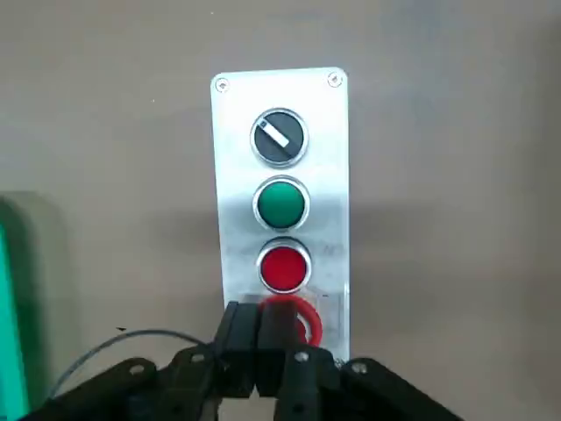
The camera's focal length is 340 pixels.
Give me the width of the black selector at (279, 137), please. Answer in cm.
My estimate is 2.5 cm.
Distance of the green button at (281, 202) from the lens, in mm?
About 173 mm.
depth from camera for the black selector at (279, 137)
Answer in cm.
16.3 cm or so.
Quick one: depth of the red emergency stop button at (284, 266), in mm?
About 175 mm.
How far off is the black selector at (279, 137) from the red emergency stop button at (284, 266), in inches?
Just about 2.6 in.
